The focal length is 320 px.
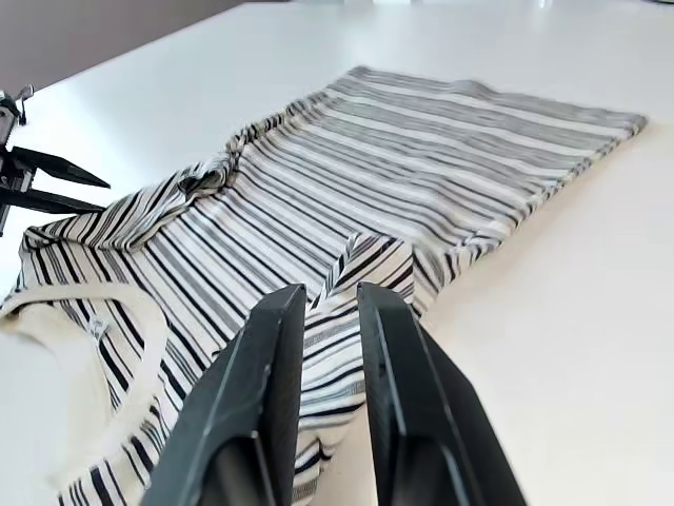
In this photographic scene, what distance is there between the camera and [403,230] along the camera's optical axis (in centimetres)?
22.2

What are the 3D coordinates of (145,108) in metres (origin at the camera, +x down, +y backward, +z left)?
(-0.242, -0.475, 0.283)

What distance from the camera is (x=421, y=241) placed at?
0.209 m

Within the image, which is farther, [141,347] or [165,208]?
[165,208]

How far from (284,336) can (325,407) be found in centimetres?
9.4

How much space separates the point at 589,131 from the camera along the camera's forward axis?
0.830 feet

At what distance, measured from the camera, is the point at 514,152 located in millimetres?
254

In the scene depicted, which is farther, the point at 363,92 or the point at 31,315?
the point at 363,92

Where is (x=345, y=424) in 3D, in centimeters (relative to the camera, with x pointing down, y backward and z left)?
(7.0, -14.7, -0.4)

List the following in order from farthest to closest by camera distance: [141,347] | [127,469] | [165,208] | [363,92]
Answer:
[363,92]
[165,208]
[141,347]
[127,469]

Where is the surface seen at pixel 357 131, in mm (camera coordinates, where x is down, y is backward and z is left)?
(-140, -322, -21)

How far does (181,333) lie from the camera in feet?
0.677

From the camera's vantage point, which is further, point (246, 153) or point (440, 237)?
point (246, 153)

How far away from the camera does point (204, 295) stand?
0.223 meters

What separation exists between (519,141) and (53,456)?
0.378 metres

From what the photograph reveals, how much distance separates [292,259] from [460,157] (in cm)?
16.3

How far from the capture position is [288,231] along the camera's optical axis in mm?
248

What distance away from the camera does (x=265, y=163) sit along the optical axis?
0.318m

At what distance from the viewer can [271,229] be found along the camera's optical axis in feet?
0.829

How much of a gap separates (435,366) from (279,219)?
0.705 feet

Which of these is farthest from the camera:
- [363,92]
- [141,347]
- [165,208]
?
[363,92]

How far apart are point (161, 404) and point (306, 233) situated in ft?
0.465

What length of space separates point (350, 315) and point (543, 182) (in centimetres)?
17.0
